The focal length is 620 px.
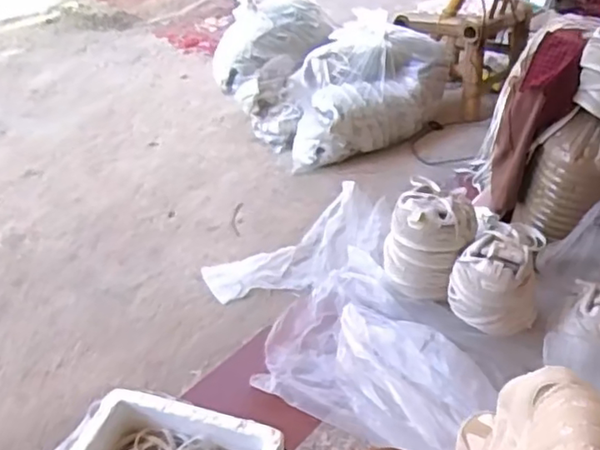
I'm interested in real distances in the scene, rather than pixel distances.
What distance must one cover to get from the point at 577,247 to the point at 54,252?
43.42 inches

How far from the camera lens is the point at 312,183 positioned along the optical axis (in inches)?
63.71

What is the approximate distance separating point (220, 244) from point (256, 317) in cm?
23.8

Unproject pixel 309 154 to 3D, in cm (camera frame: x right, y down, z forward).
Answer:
(3.1, -17.8, 161.7)

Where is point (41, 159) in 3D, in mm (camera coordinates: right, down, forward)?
(-647, -160, 1702)

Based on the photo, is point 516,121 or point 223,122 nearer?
point 516,121

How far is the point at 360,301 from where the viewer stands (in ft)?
3.782

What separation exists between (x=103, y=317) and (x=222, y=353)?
10.46 inches

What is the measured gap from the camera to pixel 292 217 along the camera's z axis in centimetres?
152.7

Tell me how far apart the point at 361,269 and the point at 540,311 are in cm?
36.4

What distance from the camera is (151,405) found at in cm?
88.2

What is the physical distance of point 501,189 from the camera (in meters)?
1.272

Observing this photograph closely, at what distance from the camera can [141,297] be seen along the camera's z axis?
1301 millimetres

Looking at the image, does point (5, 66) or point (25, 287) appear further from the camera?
point (5, 66)

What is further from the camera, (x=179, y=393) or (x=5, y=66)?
(x=5, y=66)

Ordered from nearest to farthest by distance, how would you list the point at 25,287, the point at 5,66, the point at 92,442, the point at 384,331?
the point at 92,442 < the point at 384,331 < the point at 25,287 < the point at 5,66

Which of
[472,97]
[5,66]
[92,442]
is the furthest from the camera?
[5,66]

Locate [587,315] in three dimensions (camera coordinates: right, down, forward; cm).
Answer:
(48.8, 15.2, 97.8)

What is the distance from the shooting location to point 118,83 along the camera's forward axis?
6.559 feet

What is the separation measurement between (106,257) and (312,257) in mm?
449

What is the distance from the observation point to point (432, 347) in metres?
0.956

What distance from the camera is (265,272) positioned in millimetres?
1287

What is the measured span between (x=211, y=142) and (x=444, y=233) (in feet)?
3.015
